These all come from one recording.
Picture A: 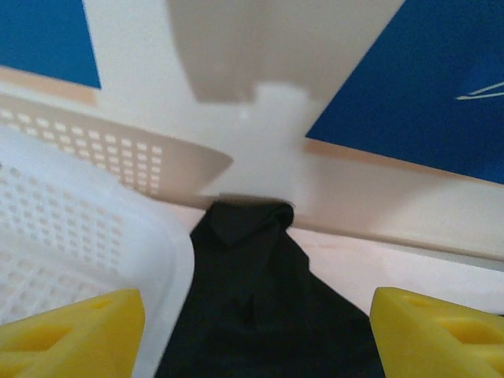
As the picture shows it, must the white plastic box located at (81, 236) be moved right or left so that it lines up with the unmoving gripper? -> right
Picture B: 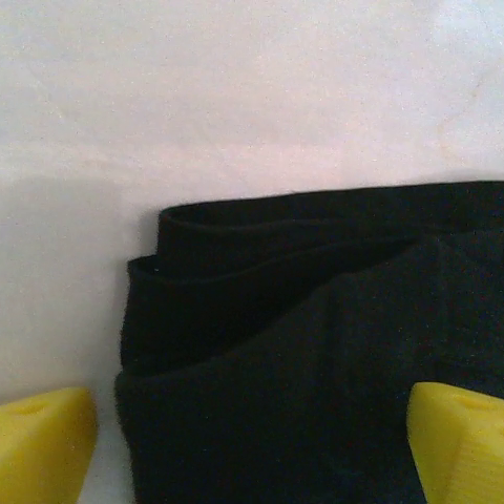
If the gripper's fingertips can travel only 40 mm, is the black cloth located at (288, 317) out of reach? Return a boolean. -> False
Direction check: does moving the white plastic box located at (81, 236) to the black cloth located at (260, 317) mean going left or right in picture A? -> right
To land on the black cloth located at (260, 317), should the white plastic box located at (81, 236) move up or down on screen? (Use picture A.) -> down
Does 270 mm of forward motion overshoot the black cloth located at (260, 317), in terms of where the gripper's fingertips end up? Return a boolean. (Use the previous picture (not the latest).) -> True
